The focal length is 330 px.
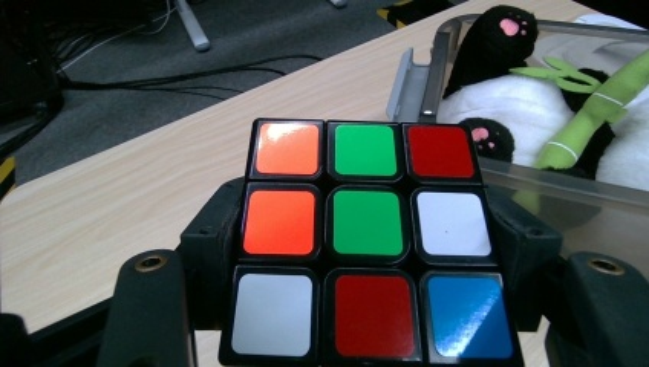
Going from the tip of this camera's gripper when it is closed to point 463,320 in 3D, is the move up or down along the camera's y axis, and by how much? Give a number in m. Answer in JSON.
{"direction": "down", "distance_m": 0.021}

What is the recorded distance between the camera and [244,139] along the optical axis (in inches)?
14.75

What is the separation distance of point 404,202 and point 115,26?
2131 mm

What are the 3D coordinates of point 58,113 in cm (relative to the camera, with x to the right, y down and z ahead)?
(-110.4, -29.1, 137.0)

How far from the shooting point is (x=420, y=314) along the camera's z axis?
69mm

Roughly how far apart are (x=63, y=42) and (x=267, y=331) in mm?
2205

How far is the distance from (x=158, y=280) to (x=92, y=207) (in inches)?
13.26

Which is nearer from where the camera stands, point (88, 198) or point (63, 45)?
point (88, 198)

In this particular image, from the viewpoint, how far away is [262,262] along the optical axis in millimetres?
74

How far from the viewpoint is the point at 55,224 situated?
0.323 metres

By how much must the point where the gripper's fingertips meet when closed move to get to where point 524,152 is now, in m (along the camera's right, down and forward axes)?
(0.122, -0.028, 0.104)

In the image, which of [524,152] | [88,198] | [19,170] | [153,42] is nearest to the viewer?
[524,152]

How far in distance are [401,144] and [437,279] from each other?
37 mm

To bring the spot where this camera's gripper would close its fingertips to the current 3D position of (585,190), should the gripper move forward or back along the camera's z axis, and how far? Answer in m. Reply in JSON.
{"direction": "forward", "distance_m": 0.055}

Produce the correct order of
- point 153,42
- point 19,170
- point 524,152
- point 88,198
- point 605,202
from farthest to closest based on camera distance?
point 153,42
point 19,170
point 88,198
point 524,152
point 605,202

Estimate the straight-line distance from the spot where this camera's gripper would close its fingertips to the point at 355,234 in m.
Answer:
0.036

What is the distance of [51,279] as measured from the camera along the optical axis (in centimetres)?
29.1

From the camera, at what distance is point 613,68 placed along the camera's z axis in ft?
0.843

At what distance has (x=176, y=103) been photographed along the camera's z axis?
54.22 inches

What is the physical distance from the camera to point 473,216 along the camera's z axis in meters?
0.080

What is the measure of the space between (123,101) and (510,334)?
1.648 m

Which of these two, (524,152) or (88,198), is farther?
(88,198)

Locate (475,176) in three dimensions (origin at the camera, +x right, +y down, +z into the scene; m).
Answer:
(0.039, -0.002, 0.086)

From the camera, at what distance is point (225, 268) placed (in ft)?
0.239

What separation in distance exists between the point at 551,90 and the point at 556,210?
0.087m

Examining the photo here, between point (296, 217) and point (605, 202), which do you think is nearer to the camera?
point (296, 217)

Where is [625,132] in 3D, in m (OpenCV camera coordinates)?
(0.196, -0.034, 0.215)
